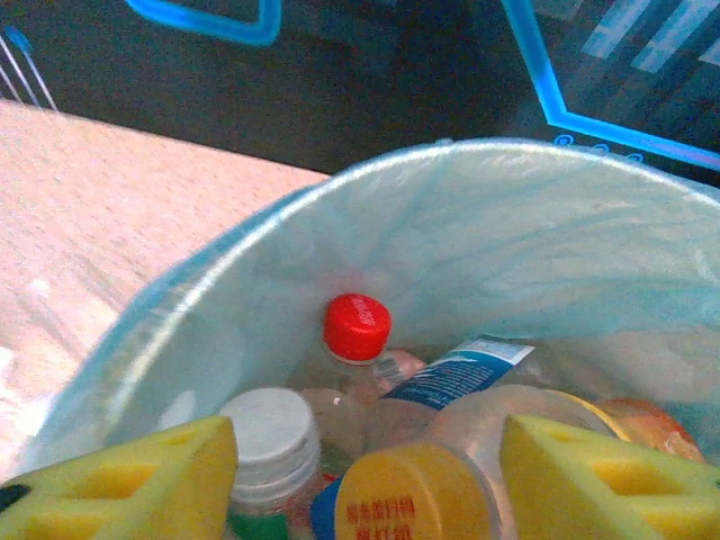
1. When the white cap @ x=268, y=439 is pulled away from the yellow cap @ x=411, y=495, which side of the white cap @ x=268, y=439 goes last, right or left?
right
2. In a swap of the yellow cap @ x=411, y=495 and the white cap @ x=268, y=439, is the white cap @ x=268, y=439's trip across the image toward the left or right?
right
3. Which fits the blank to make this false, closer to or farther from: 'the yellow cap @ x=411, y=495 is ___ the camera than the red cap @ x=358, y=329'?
farther from
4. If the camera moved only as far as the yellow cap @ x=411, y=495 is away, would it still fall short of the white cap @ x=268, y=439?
yes
